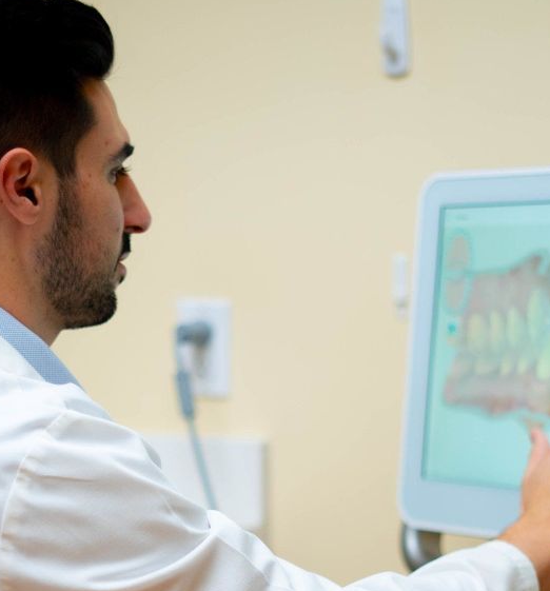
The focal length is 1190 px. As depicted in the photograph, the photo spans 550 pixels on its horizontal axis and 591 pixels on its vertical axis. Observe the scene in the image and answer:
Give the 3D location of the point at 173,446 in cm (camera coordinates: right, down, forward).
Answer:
(-15, 22, 173)

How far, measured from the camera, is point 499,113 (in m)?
1.54

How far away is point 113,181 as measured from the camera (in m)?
1.10

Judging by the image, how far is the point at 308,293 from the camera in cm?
165

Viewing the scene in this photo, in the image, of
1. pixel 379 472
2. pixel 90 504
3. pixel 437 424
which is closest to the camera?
pixel 90 504

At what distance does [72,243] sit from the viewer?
3.45ft

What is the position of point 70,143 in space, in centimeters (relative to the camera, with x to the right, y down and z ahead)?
(-18, -13, 106)

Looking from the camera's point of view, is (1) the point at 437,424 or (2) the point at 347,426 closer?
(1) the point at 437,424

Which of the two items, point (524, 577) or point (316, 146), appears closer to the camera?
point (524, 577)

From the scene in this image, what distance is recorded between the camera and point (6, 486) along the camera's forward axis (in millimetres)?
827

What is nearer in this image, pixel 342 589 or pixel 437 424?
pixel 342 589

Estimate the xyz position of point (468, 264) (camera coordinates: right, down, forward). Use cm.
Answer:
(20, -3, 122)

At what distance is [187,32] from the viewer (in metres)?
1.73

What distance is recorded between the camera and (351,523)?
1632 millimetres

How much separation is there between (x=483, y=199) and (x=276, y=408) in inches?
22.0

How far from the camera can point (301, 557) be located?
1666 mm

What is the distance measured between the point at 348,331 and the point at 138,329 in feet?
1.09

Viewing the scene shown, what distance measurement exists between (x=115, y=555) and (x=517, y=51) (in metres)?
0.94

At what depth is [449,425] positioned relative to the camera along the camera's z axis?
3.99 feet

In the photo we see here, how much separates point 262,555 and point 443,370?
0.38 meters

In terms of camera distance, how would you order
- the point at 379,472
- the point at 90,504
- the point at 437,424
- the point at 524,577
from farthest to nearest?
the point at 379,472 > the point at 437,424 > the point at 524,577 > the point at 90,504

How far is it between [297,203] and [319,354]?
212 millimetres

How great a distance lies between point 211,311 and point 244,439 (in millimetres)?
191
